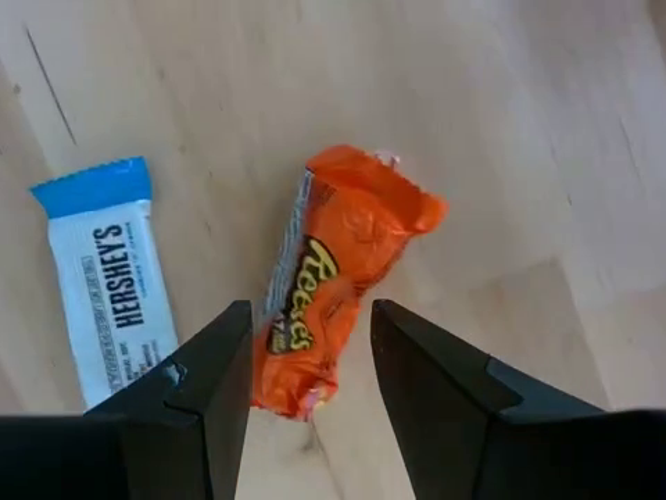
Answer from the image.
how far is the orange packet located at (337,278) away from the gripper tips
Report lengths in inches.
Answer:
0.6 inches
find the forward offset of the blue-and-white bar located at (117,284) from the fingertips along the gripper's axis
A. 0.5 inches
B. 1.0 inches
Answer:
B
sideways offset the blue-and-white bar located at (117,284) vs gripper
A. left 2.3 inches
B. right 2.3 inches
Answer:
A
